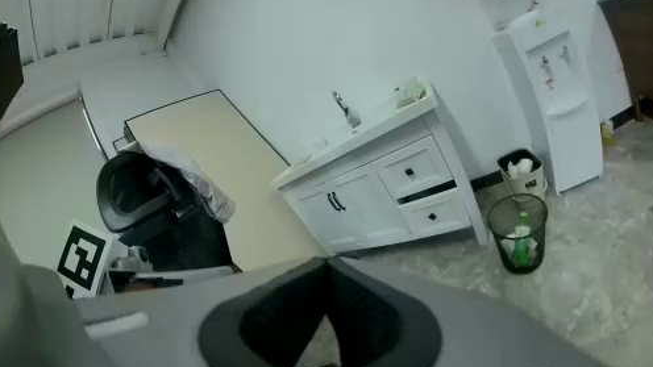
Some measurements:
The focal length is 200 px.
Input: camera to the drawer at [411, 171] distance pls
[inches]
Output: 31.8 in.
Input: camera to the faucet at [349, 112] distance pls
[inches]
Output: 46.9 in.
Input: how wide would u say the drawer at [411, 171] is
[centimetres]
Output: 27.4 cm.
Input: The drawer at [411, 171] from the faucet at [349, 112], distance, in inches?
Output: 22.0 in.
